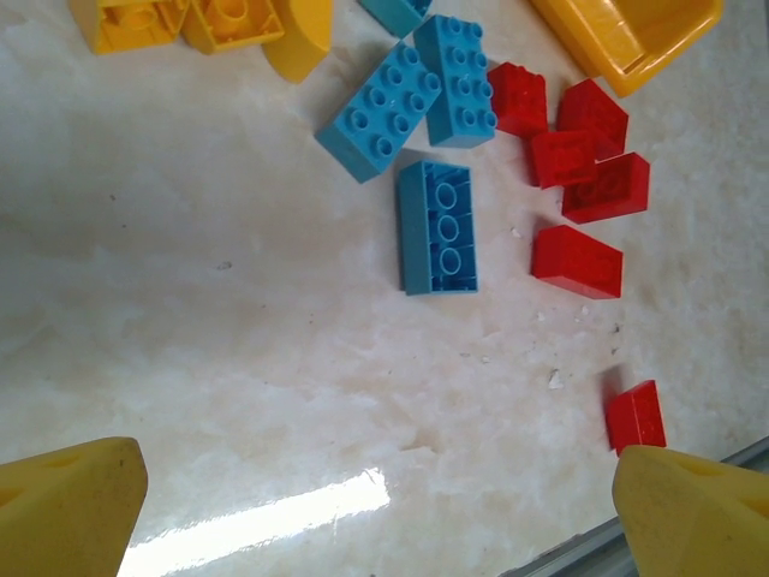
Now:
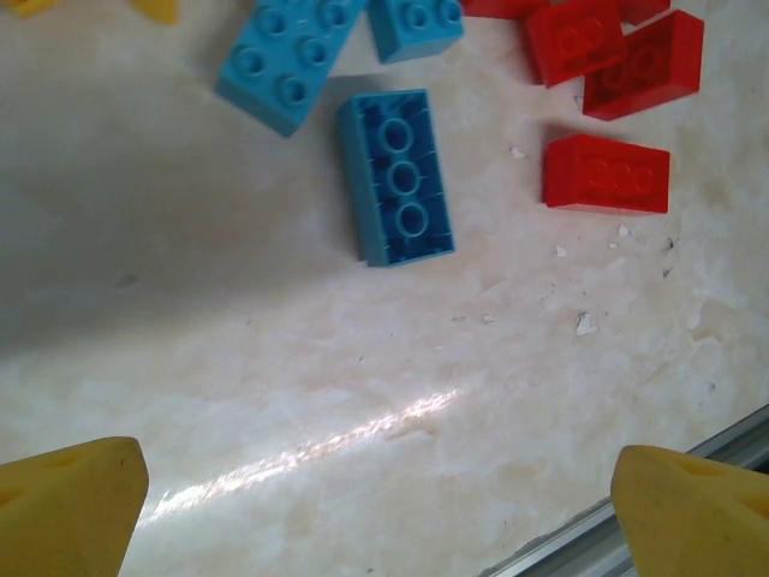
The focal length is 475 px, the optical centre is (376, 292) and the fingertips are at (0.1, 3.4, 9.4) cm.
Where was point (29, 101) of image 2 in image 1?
[183, 112]
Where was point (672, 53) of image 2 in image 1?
[631, 180]
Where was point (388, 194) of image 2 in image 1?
[435, 238]
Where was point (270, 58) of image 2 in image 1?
[370, 121]
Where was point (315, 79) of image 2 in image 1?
[397, 143]
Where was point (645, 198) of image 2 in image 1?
[606, 284]
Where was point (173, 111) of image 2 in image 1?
[284, 143]
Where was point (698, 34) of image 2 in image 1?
[646, 171]
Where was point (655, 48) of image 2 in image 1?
[618, 175]
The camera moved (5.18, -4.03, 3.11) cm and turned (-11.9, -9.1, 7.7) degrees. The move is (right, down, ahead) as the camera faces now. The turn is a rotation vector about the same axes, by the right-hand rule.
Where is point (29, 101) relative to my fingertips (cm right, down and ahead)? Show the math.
Same point in image 1: (183, 112)
Lens distortion: small
With the camera's turn undone = (183, 112) rotated by (11.9, 9.1, -7.7) degrees = (222, 27)
Parallax in x = 222 − 29 = 193 px
Pixels from centre = 222 − 376 = -154 px
Depth = (focal length × move right − pixels from centre × move ahead) / parallax = (475 × 5.18 − (-154) × 3.11) / 193 = (2460.5 − (-478.94)) / 193 = 2939.44 / 193 = 15.2 cm
Right of the camera ≈ -11.3 cm
Down from the camera ≈ -6.2 cm
From the fingertips = (right, down, depth) − fingertips = (-11.3, -6.2, 15.2) − (0.1, 3.4, 9.4) = (-11.4, -9.6, 5.8) cm
Between the fingers? no
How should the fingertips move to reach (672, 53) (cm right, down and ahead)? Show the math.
Same point in image 1: (631, 180)
Lens distortion: small
With the camera's turn undone = (631, 180) rotated by (11.9, 9.1, -7.7) degrees = (739, 2)
Parallax in x = 739 − 672 = 67 px
Pixels from centre = 739 − 376 = 363 px
Depth = (focal length × move right − pixels from centre × move ahead) / parallax = (475 × 5.18 − 363 × 3.11) / 67 = (2460.5 − 1128.93) / 67 = 1331.57 / 67 = 19.9 cm
Right of the camera ≈ 12.6 cm
Down from the camera ≈ -10.2 cm
From the fingertips = (right, down, depth) − fingertips = (12.6, -10.2, 19.9) − (0.1, 3.4, 9.4) = (12.5, -13.6, 10.5) cm
Between the fingers? no
